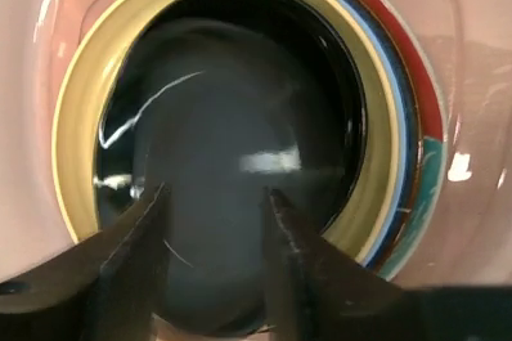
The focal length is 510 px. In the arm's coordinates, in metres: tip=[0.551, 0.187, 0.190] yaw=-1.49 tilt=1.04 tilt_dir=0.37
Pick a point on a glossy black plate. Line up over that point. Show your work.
Glossy black plate: pixel (237, 135)
Spot straight below the gripper: (320, 193)
Gap right in the picture ≈ -0.039 m
Gap up in the picture ≈ 0.028 m
Picture right, in the arm's axes = (cos(yaw), sin(yaw)) = (cos(-1.49), sin(-1.49)) = (0.081, -0.997)
Picture up, in the arm's axes = (-sin(yaw), cos(yaw)) = (0.997, 0.081)
Move = gap right * picture right + gap up * picture up = -0.039 * (0.081, -0.997) + 0.028 * (0.997, 0.081) = (0.025, 0.041) m
Target = tip + move = (0.551, 0.187) + (0.025, 0.041) = (0.576, 0.228) m
Distance to move = sqrt(0.025^2 + 0.041^2) = 0.048 m
Lined up before moving (within 0.02 m)? 0.048 >= 0.02, so no
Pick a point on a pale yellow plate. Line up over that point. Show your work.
Pale yellow plate: pixel (76, 148)
Spot straight below the gripper: (320, 193)
Gap right in the picture ≈ -0.148 m
Gap up in the picture ≈ 0.025 m
Picture right, in the arm's axes = (cos(yaw), sin(yaw)) = (cos(-1.49), sin(-1.49)) = (0.081, -0.997)
Picture up, in the arm's axes = (-sin(yaw), cos(yaw)) = (0.997, 0.081)
Move = gap right * picture right + gap up * picture up = -0.148 * (0.081, -0.997) + 0.025 * (0.997, 0.081) = (0.013, 0.150) m
Target = tip + move = (0.551, 0.187) + (0.013, 0.150) = (0.564, 0.337) m
Distance to move = sqrt(0.013^2 + 0.150^2) = 0.151 m
Lined up before moving (within 0.02 m)? 0.151 >= 0.02, so no
